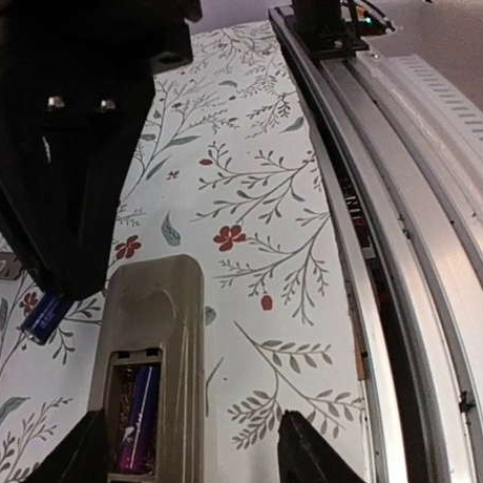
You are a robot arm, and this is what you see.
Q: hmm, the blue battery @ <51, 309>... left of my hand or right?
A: left
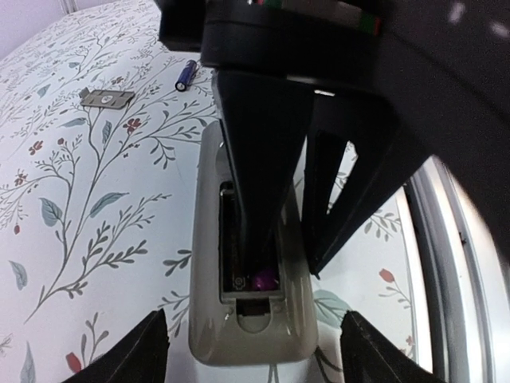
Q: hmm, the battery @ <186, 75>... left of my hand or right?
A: left
